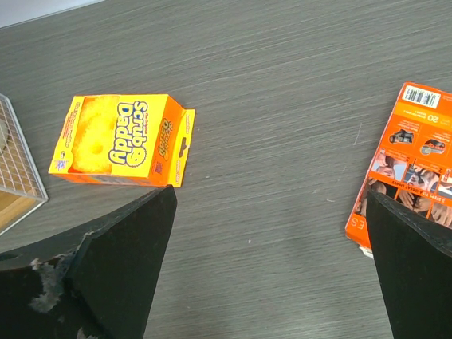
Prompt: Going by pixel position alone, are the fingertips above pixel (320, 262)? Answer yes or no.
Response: yes

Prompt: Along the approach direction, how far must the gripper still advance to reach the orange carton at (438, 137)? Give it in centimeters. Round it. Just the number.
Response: 15

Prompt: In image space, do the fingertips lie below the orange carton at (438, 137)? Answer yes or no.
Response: yes

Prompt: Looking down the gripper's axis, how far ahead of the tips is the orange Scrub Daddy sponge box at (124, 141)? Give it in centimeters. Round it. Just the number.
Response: 18

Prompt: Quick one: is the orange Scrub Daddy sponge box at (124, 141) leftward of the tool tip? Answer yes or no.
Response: yes

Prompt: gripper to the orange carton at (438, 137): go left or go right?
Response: right

